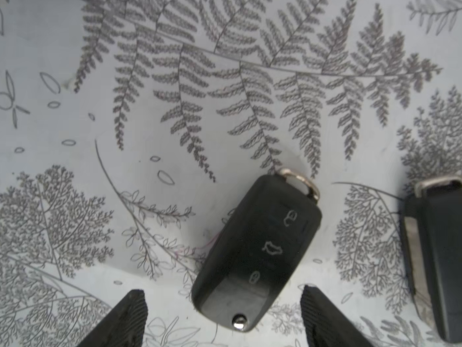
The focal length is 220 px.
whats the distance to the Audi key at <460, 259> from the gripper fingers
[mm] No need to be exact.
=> 99 mm.
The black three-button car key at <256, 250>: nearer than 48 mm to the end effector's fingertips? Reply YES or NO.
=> YES.
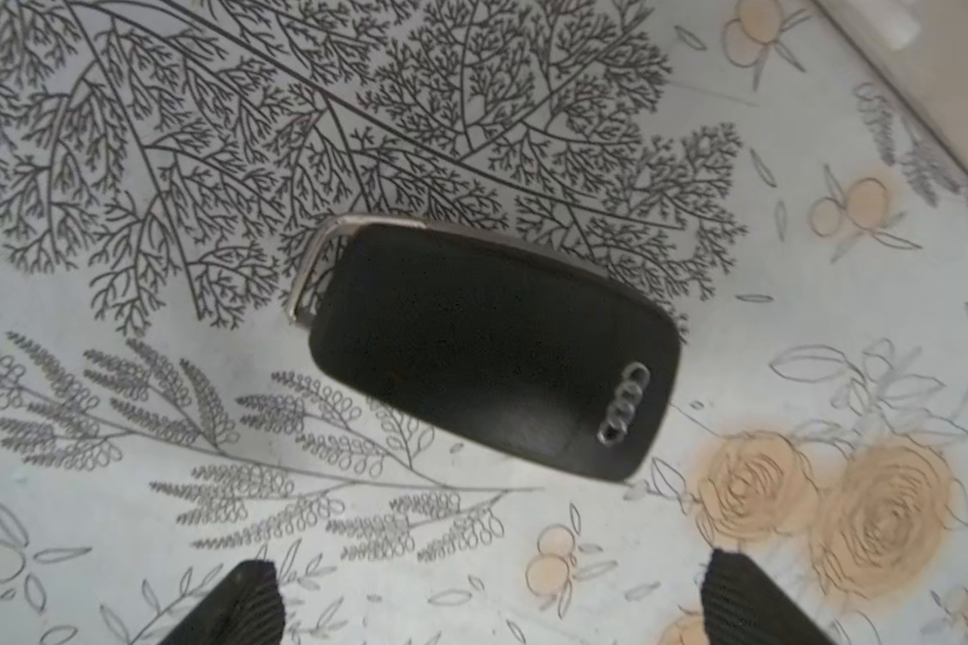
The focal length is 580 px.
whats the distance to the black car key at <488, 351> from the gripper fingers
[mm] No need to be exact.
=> 35 mm.
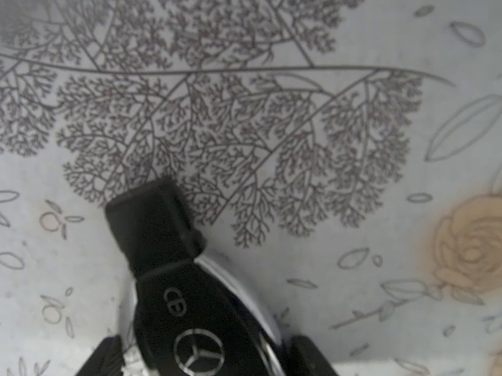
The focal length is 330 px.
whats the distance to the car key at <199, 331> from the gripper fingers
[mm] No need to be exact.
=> 16 mm.
